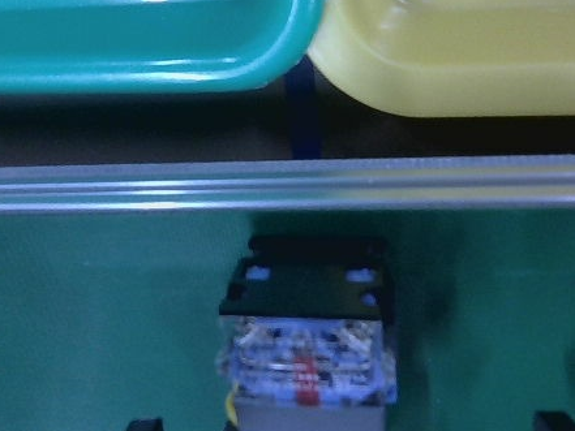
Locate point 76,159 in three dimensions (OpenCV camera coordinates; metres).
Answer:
(-0.077, -0.020, 0.222)

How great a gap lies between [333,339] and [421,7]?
9.8 centimetres

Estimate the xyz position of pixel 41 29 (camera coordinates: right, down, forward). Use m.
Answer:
(-0.076, -0.057, 0.187)

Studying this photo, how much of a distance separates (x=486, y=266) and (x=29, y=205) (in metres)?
0.14

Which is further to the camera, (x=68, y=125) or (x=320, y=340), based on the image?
(x=68, y=125)

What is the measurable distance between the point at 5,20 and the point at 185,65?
0.07 metres

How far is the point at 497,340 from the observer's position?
20.2 cm

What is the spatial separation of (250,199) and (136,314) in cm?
9.5

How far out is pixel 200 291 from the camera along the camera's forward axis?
21.1 centimetres

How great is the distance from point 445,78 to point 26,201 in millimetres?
112

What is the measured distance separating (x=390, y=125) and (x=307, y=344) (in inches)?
3.02

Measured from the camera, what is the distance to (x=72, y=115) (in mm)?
215

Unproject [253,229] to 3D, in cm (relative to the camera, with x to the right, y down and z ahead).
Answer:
(-1.1, 0.5, 19.6)

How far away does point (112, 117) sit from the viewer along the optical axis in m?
0.21

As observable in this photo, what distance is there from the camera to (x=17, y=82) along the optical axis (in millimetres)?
179

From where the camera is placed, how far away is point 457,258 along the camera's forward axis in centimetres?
19.1

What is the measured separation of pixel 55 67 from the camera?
17.5 centimetres

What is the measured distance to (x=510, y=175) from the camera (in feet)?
0.46

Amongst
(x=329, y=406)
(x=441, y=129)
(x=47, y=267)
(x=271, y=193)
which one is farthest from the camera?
(x=47, y=267)

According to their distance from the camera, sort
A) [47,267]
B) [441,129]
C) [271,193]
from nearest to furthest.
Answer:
[271,193] → [441,129] → [47,267]

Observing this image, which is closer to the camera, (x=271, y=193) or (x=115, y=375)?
(x=271, y=193)

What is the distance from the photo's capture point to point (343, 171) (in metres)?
0.15

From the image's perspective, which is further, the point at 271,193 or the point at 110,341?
the point at 110,341
